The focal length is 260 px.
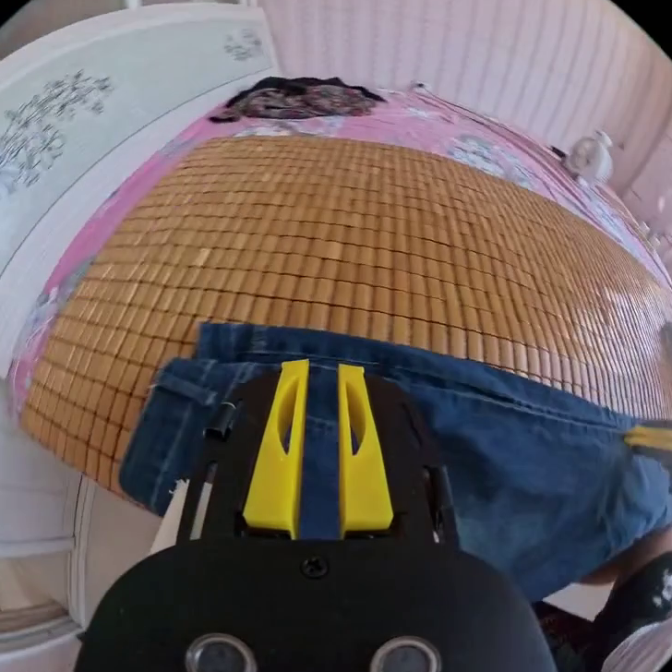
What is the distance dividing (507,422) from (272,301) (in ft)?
0.946

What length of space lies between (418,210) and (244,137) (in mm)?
516

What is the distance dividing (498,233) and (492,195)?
0.166m

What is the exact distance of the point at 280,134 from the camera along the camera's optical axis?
1.850 feet

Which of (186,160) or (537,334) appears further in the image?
(186,160)

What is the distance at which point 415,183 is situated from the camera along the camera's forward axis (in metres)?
0.455

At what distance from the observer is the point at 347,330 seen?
279 millimetres

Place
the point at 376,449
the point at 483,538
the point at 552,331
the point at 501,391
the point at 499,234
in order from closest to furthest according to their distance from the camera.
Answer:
the point at 376,449, the point at 483,538, the point at 501,391, the point at 552,331, the point at 499,234

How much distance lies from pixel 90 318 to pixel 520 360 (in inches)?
22.81

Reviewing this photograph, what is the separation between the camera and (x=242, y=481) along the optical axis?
0.063 meters

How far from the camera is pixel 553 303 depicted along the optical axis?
34.0 centimetres

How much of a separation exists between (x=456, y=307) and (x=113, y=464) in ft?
1.440

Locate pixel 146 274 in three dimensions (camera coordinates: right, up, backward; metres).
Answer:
(-0.269, 0.094, -0.308)

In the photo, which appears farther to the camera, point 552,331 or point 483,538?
point 552,331

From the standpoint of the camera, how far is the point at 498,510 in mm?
186

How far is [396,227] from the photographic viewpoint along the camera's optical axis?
374mm

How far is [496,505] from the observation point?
7.41 inches

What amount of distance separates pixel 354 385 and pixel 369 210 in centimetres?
36.7

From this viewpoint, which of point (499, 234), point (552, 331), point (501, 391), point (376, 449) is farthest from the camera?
point (499, 234)

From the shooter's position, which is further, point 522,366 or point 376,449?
point 522,366

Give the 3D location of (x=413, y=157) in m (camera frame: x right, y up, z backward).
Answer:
(0.184, 0.423, -0.524)

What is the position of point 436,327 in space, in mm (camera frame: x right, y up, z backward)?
(115, 11, -287)

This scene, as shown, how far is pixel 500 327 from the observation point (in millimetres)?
297
